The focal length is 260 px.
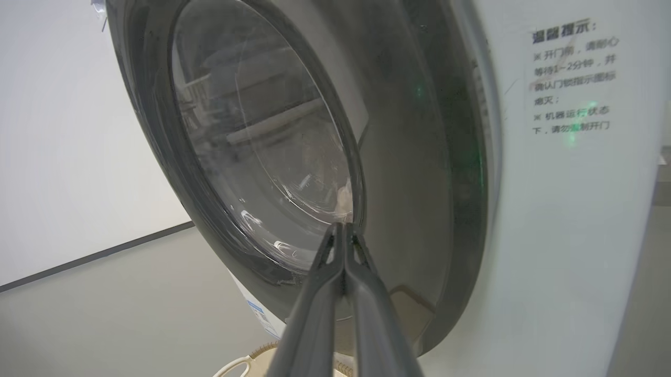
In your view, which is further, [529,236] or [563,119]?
[529,236]

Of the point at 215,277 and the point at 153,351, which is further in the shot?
the point at 215,277

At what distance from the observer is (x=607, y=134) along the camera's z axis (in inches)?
3.34

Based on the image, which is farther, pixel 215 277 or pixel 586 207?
pixel 215 277

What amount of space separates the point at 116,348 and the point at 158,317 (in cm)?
12.6

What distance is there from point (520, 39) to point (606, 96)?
0.111ft

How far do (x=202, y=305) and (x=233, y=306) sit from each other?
0.12 metres

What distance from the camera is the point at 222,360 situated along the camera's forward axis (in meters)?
0.59

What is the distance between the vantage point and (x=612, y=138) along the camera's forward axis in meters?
0.09

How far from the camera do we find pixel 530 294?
12.9 centimetres

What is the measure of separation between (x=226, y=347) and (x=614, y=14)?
782mm

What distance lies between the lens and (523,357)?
148mm

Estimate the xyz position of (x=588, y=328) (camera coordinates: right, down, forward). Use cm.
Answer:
(12.3, 6.9, 11.8)

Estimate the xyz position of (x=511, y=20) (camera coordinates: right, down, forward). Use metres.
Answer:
(0.062, -0.059, 0.088)

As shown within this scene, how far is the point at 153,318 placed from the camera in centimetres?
79.0

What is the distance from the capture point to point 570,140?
0.09 metres

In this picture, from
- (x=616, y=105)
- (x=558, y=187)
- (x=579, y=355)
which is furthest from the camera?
(x=579, y=355)

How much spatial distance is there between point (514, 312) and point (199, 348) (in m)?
0.74

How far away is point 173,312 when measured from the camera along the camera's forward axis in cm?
78.7

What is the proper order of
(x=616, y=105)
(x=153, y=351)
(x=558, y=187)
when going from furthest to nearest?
(x=153, y=351) → (x=558, y=187) → (x=616, y=105)

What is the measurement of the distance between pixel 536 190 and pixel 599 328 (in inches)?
3.07

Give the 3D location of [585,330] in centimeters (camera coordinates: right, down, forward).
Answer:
(12.3, 7.0, 11.9)

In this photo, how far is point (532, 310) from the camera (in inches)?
5.19
